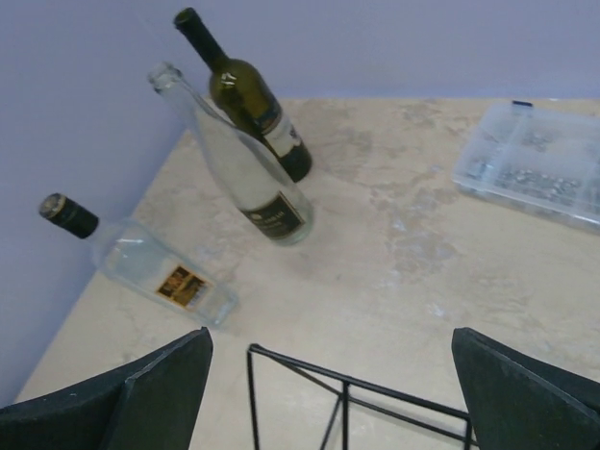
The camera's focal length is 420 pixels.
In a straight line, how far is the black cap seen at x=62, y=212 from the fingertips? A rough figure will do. About 370 mm
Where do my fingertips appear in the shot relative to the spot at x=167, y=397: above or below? Above
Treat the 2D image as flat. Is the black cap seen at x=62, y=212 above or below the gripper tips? Above
